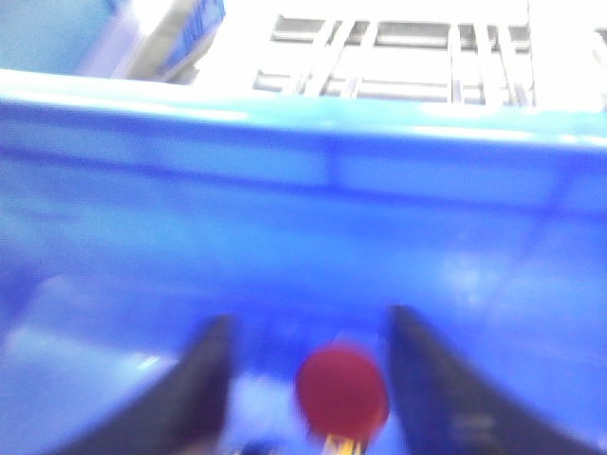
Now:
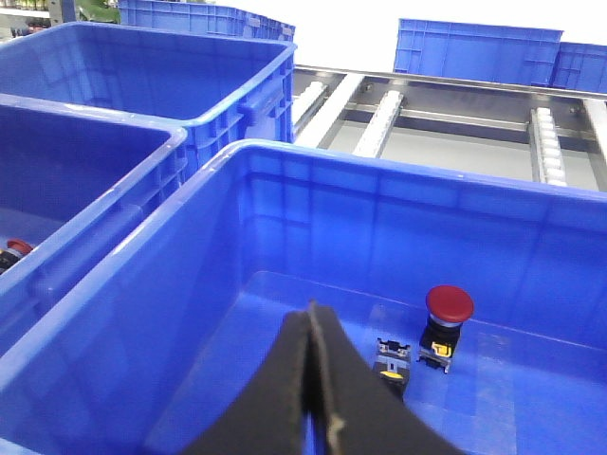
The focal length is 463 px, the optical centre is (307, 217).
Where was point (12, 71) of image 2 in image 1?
out of view
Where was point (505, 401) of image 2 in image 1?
out of view
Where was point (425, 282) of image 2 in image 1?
[317, 288]
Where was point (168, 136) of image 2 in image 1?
out of view
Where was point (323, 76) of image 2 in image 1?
out of view
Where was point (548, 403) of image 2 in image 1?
out of view
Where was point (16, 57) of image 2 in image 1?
out of view
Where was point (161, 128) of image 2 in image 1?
out of view
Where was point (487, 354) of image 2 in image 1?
hidden
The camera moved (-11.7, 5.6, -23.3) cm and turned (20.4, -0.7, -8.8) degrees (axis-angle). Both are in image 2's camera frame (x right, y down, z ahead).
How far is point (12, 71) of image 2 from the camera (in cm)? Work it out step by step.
In image 1: out of view, so can't triangulate
Depth ~ 67.5 cm
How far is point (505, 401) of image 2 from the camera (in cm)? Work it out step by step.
In image 1: out of view, so can't triangulate
Depth ~ 38.2 cm
